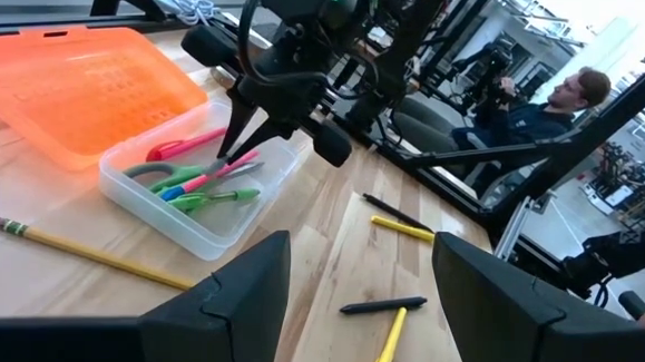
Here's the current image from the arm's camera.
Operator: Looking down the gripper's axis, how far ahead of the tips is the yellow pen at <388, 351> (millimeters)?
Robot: around 183 millimeters
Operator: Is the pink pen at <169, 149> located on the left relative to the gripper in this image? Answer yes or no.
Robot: yes
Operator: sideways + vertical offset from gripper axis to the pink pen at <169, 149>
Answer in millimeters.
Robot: 186 millimeters to the left and 37 millimeters down
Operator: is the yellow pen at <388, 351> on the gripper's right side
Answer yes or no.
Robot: yes
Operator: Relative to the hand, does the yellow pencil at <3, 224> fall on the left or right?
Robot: left
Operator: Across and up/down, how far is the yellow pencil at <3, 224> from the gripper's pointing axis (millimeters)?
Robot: 238 millimeters to the left and 52 millimeters down
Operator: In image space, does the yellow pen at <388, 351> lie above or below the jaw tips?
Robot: below
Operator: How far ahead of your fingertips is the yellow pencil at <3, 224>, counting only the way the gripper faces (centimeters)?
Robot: around 12.5 centimeters
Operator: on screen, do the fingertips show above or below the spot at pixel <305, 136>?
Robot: below
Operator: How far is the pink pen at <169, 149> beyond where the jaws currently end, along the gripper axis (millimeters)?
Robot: around 275 millimeters
